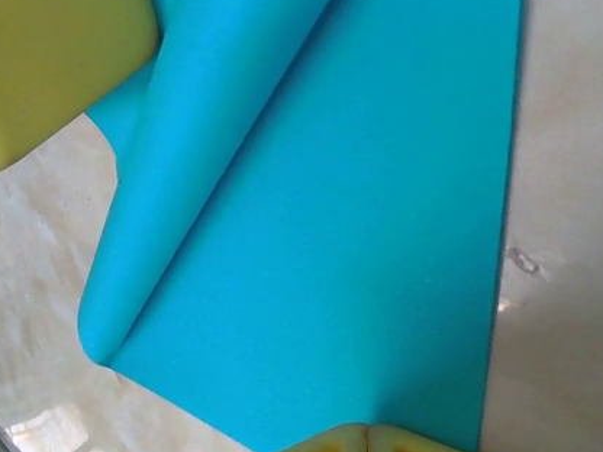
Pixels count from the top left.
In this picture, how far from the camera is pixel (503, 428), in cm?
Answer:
7cm
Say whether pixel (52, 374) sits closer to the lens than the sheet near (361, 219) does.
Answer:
no
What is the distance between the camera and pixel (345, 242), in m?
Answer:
0.09m
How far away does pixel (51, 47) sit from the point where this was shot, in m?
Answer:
0.10m
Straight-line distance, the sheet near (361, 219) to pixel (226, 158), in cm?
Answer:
3cm
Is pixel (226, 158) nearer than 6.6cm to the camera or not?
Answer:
no
